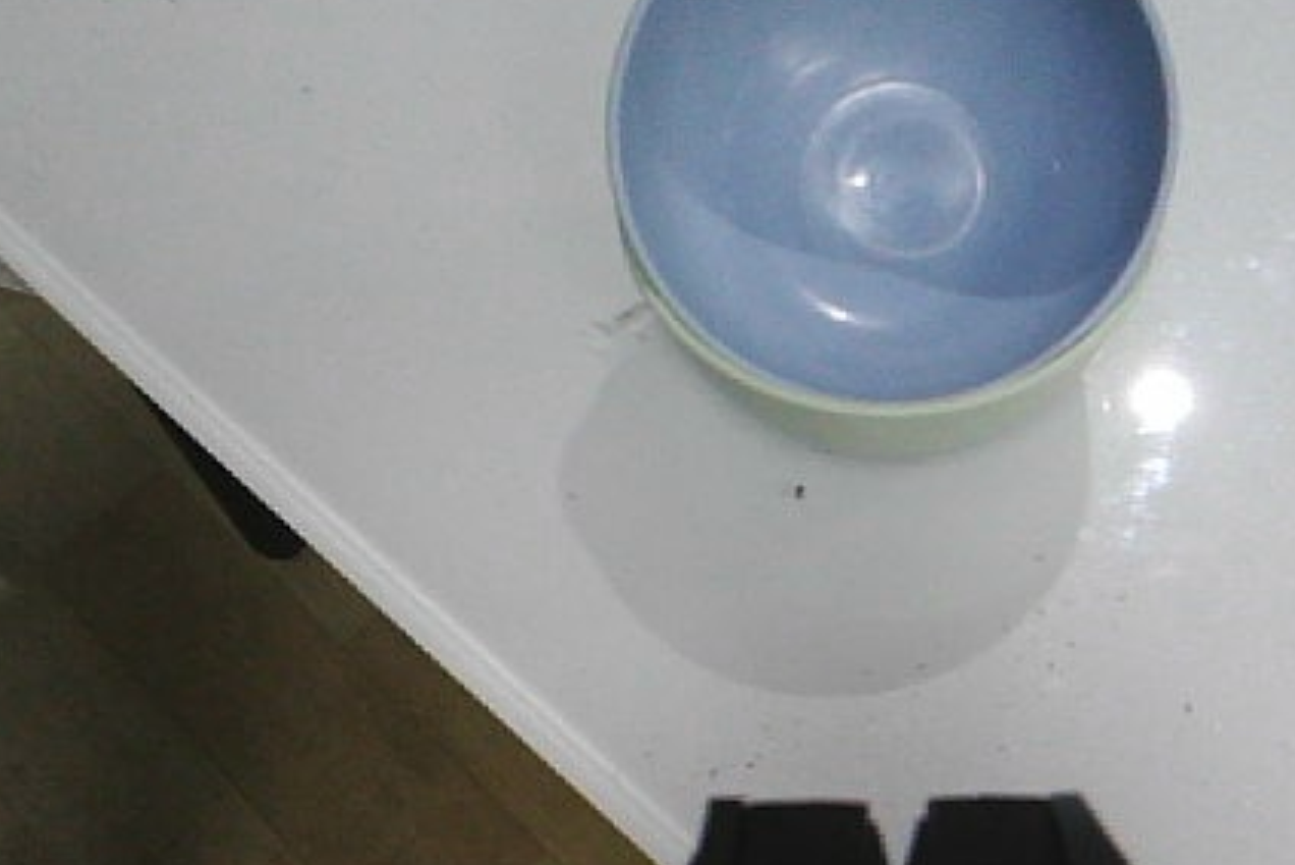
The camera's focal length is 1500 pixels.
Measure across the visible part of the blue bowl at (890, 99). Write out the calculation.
Physical size ≈ 13.1 cm
Opposite edges: (616, 181), (1167, 89)
Size in pixels = √((1167 − 616)² + (181 − 89)²) = 559 px
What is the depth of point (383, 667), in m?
1.136
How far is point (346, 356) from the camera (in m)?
0.414
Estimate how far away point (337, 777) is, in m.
1.097
